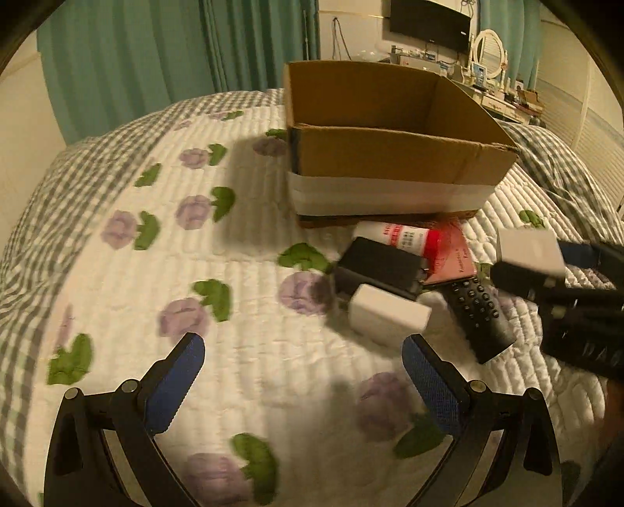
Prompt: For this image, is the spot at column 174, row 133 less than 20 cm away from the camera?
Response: no

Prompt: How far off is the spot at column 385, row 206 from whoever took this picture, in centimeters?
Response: 19.7 cm

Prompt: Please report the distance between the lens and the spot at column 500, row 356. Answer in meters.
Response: 0.143 m

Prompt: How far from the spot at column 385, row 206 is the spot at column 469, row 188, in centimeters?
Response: 8.9 cm

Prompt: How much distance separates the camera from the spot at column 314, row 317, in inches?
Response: 6.9 in

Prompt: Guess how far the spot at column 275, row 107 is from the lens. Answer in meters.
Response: 0.351 m

